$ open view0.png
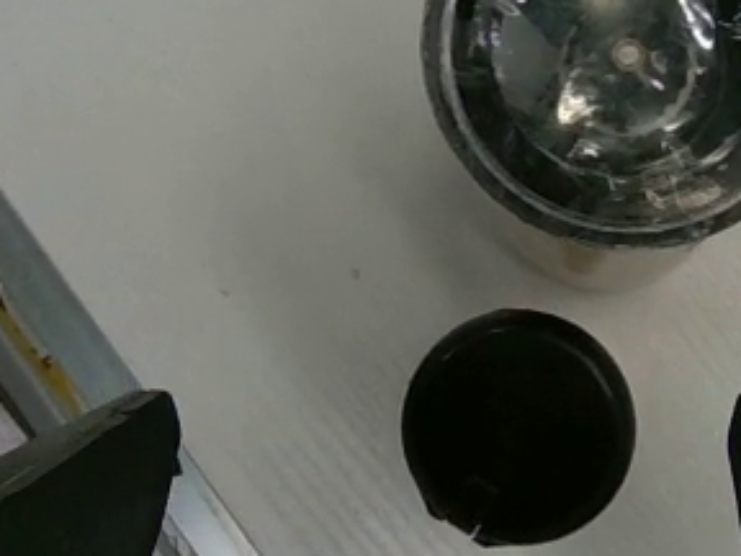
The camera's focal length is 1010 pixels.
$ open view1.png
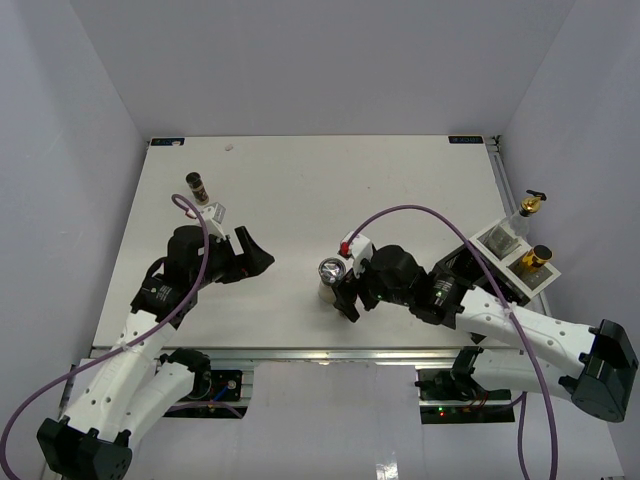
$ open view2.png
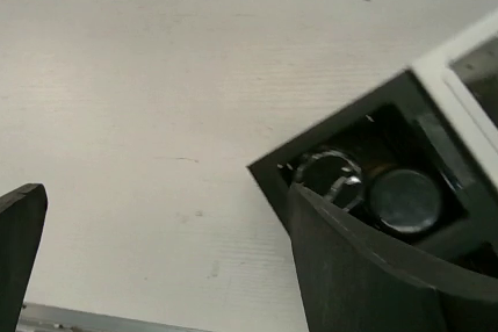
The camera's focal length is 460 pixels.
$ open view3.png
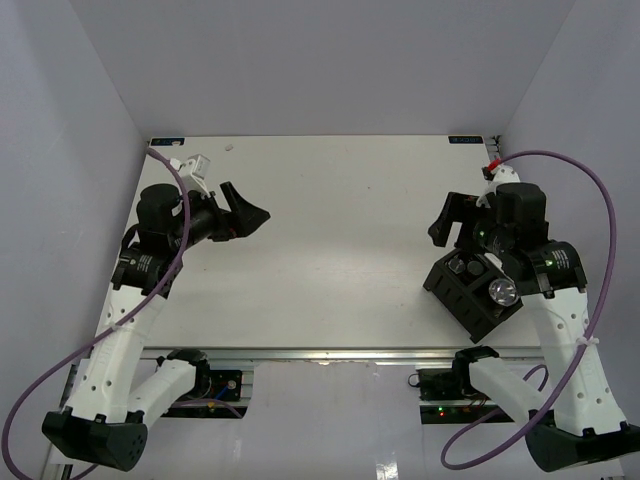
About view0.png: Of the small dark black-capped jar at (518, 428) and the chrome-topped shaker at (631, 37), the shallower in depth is the chrome-topped shaker.
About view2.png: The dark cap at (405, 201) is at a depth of 250 millimetres.
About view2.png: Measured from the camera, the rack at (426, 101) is 250 millimetres away.
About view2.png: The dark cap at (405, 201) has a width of 38 millimetres.
